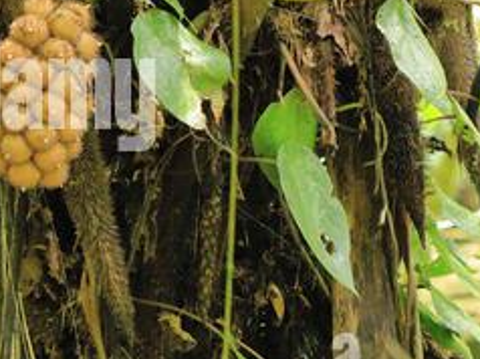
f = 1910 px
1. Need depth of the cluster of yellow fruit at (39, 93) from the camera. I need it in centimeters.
188.3 cm.
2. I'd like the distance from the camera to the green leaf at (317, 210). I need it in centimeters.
197.7 cm.
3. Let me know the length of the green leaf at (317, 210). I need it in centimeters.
16.7 cm.
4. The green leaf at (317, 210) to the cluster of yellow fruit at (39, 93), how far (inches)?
12.8 in.
